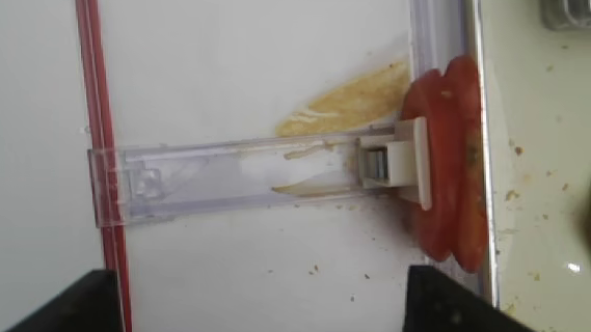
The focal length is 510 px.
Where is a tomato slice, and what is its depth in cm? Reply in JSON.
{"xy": [430, 101], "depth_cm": 21.8}
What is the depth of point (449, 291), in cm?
10.1
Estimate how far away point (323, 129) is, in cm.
26.2
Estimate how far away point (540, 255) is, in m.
0.272
